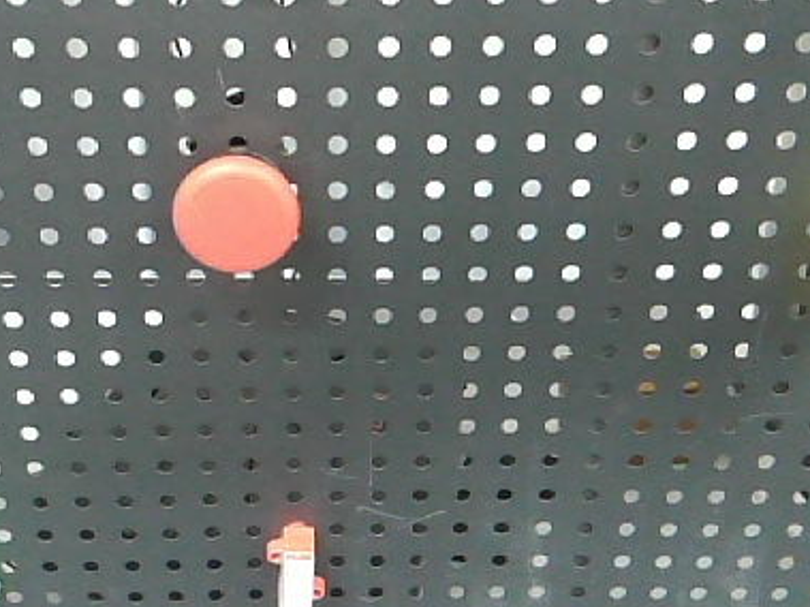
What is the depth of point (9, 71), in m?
0.322
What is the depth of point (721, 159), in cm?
33.9
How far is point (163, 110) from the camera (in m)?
0.327
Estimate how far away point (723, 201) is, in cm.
34.6
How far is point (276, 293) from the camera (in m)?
0.358
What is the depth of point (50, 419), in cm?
37.8
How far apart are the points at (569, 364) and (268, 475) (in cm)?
11.8
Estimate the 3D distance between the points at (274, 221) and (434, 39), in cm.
7.3
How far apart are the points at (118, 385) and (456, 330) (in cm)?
12.0
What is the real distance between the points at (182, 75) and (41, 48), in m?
0.043
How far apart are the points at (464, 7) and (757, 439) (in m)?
0.197
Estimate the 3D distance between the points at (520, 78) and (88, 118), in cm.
13.4
